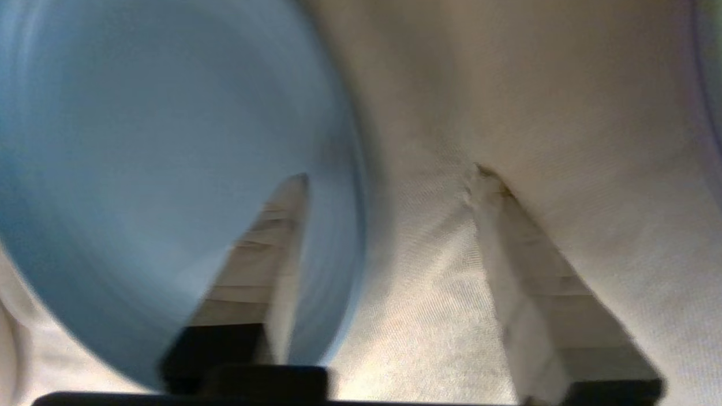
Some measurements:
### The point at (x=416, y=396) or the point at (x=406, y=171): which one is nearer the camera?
point at (x=406, y=171)

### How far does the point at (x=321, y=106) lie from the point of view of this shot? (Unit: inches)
5.0

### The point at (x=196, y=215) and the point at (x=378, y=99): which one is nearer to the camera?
point at (x=378, y=99)

